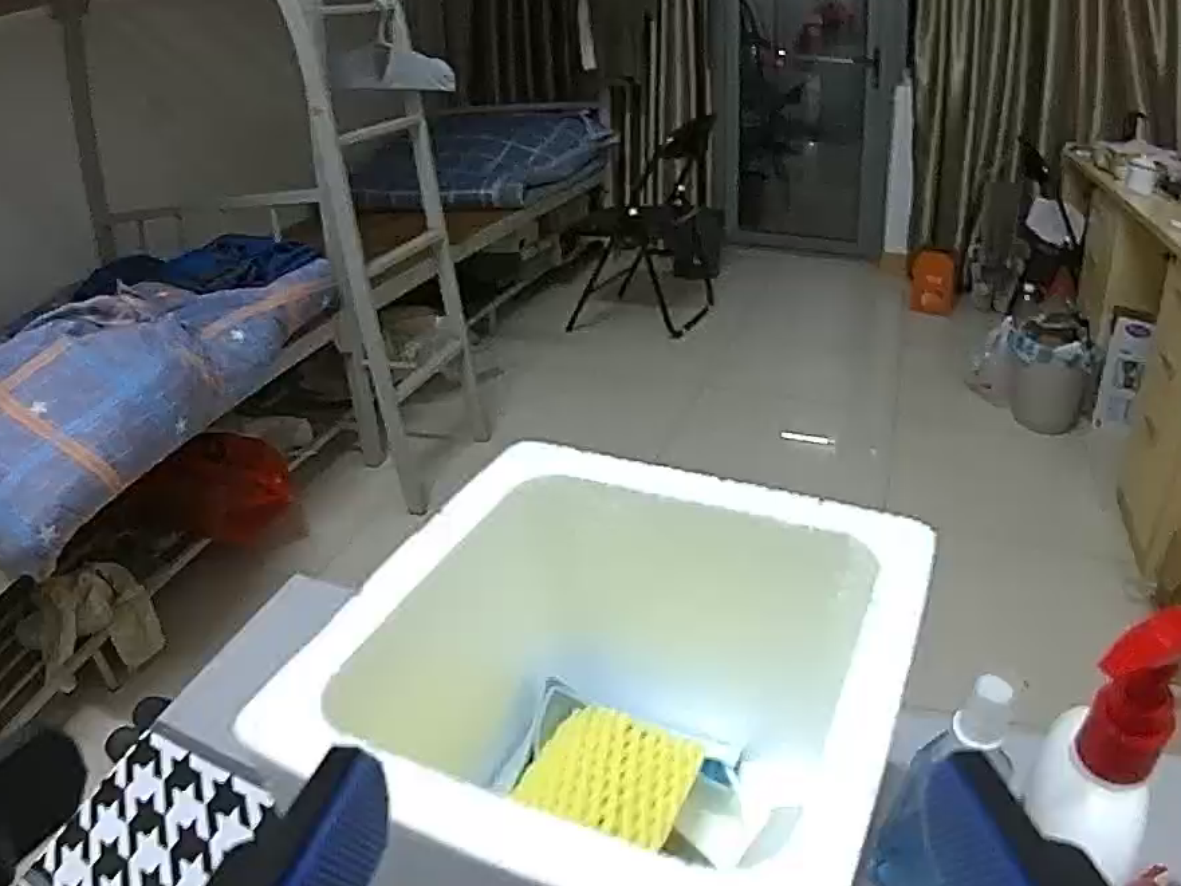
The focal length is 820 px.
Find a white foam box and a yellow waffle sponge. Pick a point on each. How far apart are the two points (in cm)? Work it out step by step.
White foam box: at (716, 607), depth ~ 32.3 cm
Yellow waffle sponge: at (603, 771), depth ~ 31.2 cm
Offset in the image plane ~ 7.7 cm
Depth offset = 32.3 - 31.2 = 1.1 cm
Distance = sqrt(offset in the image plane**2 + depth offset**2) = sqrt(7.7**2 + 1.1**2) = 7.8 cm
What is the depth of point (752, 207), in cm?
368.5
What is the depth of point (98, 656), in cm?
139.0
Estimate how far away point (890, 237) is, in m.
3.500
